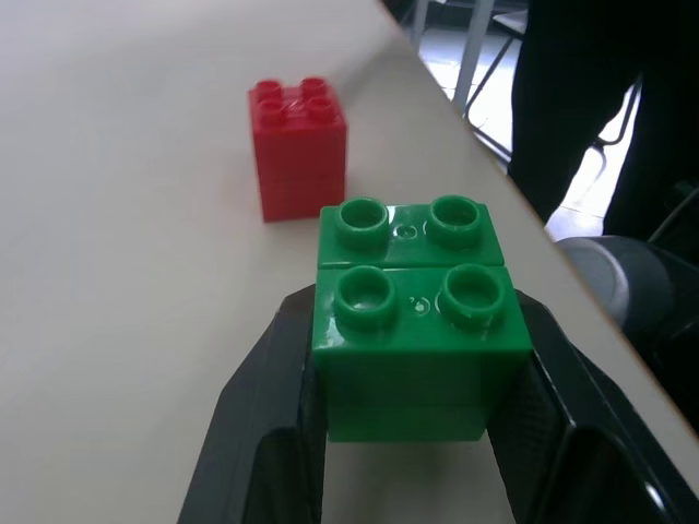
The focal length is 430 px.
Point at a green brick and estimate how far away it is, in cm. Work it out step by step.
Position in the image: (448, 231)
Edge pixels: (320, 234), (494, 230)
Apparent size = sqrt((494 - 320)^2 + (234 - 230)^2) = 174 px
Real size: about 3.4 cm
Depth = focal length * real size / apparent size = 430 * 3.4 / 174 = 8.4 cm
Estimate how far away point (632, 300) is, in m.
0.270
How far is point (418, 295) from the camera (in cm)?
7.3
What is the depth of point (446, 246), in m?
0.081
